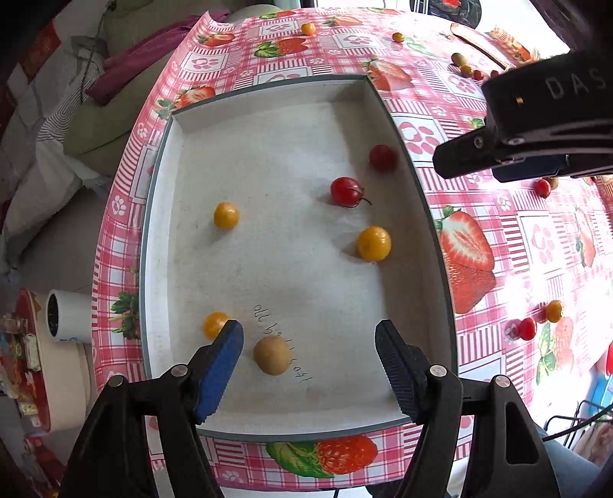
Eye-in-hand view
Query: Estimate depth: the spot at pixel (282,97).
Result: Depth: 20.1 centimeters.
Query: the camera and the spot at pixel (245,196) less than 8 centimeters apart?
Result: no
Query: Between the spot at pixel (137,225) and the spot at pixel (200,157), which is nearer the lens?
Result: The nearer one is the spot at pixel (137,225).
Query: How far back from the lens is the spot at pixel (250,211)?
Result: Somewhere near 18.4 centimeters.
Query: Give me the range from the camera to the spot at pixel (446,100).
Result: I'd say 20.7 centimeters.
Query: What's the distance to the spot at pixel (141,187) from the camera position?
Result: Around 18.5 centimeters.
